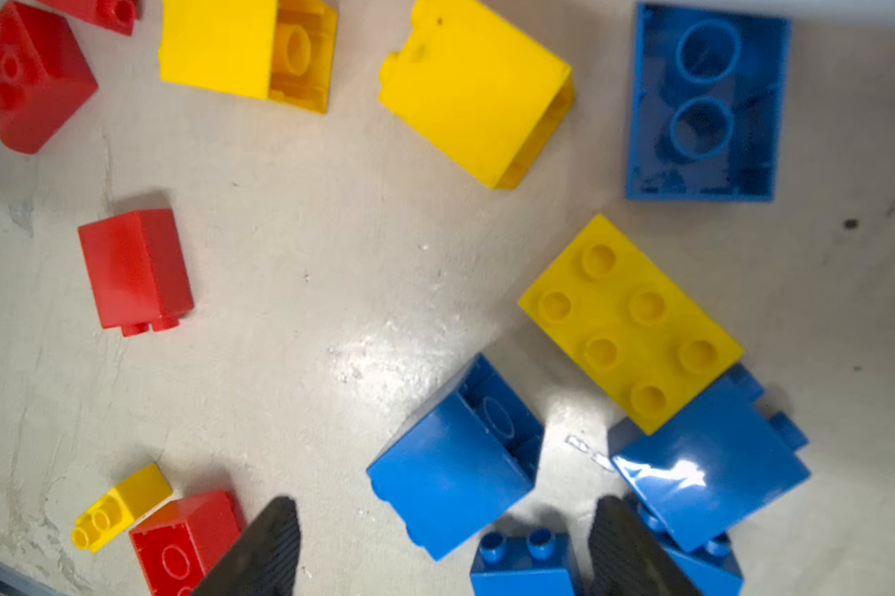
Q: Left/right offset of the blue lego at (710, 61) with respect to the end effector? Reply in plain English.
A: The left/right displacement of the blue lego at (710, 61) relative to the tool tip is 6.4 centimetres right.
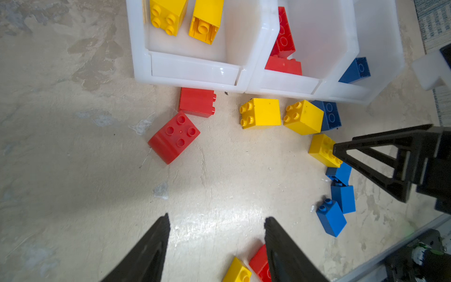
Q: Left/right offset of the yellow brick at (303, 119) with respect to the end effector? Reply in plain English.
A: The left/right displacement of the yellow brick at (303, 119) relative to the tool tip is 11.2 centimetres right.
